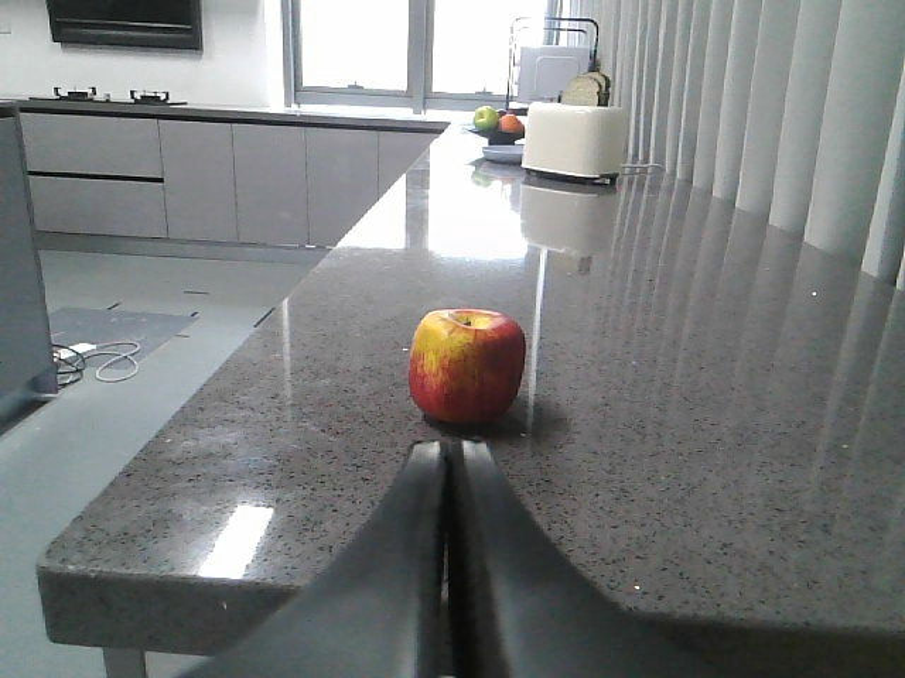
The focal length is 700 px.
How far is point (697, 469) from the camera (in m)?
0.401
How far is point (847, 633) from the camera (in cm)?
28.8
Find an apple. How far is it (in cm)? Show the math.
Location: (467, 366)
Edges: (467, 308), (467, 425)
Apparent span = 425 - 308 = 117 px
Real span ≈ 7.4 cm
Distance = focal length · real span / apparent span = 700 · 7.4 / 117 = 44.3 cm
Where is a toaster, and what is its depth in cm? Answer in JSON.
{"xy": [571, 139], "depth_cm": 162.5}
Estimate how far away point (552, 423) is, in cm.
44.5
